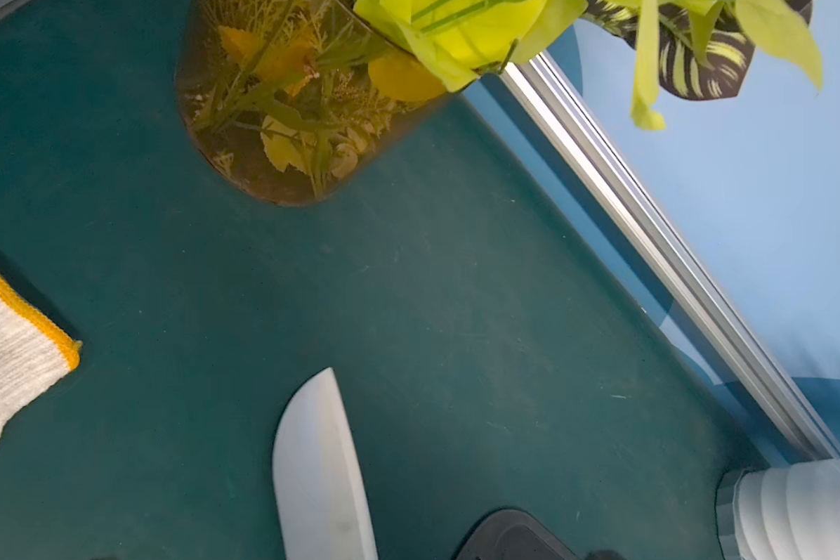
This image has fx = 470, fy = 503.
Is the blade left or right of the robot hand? left
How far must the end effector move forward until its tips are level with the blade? ~151 mm
